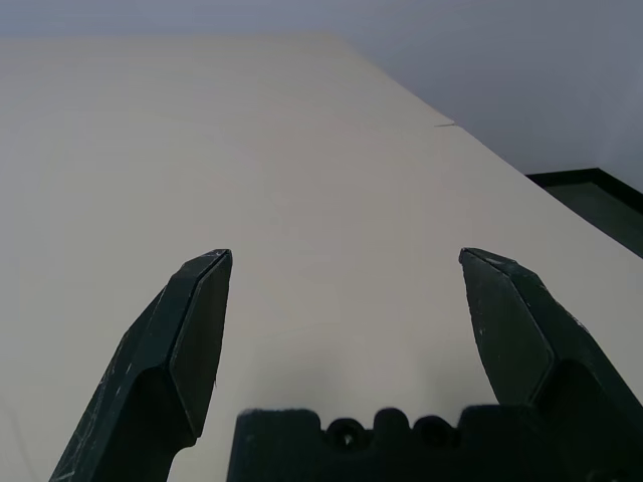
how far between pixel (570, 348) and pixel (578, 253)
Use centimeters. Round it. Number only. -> 22
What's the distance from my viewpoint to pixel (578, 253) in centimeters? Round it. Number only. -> 26
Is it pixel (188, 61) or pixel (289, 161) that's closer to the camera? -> pixel (289, 161)
